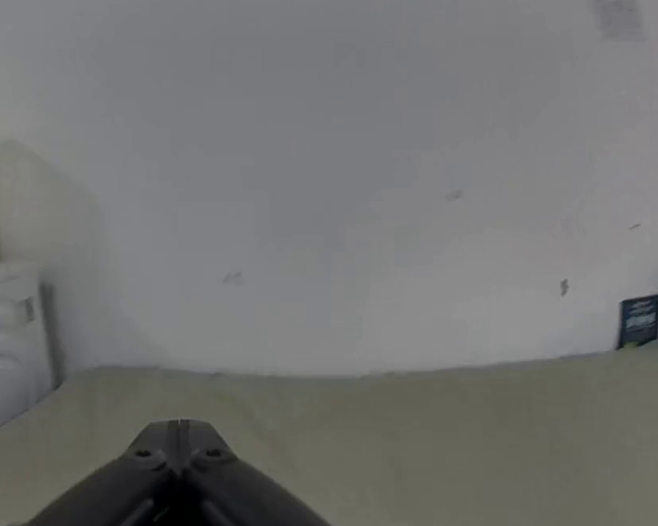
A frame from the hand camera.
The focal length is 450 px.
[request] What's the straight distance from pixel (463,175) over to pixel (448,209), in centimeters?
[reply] 10.2 cm
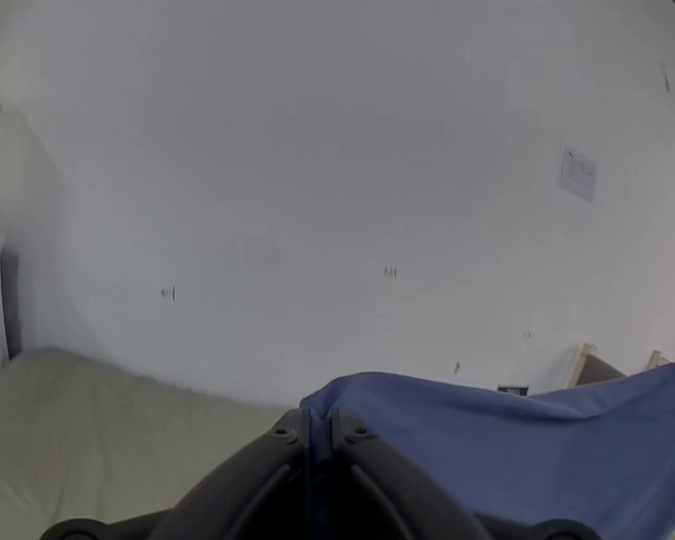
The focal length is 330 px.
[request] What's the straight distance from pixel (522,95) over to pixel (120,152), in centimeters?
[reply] 130.9 cm
